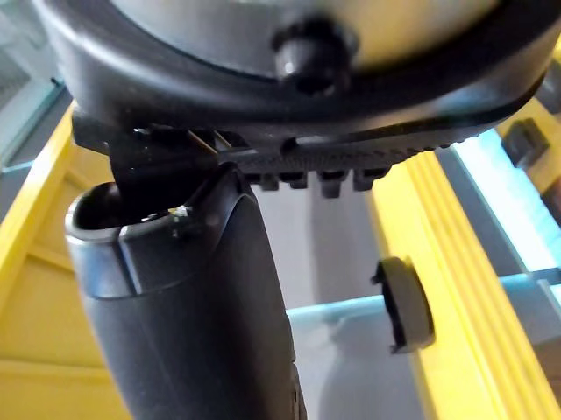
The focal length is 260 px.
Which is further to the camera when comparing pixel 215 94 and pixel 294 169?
pixel 294 169

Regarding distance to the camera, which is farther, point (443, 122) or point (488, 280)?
point (488, 280)

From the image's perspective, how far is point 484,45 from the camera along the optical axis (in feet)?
0.171

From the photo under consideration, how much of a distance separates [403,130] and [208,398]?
0.081 metres

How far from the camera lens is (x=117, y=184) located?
2.67 inches

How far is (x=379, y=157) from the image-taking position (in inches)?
3.08

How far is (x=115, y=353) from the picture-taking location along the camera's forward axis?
6.1cm

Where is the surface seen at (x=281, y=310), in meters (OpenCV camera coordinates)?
(-0.001, 0.032, 0.087)

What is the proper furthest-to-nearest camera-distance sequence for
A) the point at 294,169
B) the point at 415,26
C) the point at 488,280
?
the point at 488,280 > the point at 294,169 > the point at 415,26

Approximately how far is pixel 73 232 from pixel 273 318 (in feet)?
0.182

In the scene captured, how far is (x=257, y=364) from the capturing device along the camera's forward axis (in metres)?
0.071

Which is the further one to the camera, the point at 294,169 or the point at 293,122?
the point at 294,169

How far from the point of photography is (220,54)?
0.051m

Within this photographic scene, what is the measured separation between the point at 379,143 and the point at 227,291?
2.15 inches

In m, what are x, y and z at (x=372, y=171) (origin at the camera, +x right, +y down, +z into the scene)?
(0.032, -0.016, 0.096)

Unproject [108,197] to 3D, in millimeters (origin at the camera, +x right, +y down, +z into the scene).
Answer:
(-46, -4, 69)

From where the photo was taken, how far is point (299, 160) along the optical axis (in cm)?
8.1

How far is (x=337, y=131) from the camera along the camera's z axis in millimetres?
62

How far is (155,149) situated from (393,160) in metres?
0.067

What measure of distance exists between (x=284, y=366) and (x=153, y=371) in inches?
1.54

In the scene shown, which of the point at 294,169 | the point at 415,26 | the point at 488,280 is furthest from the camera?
the point at 488,280

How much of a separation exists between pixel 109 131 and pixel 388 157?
7.6cm

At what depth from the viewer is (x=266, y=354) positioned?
0.243ft
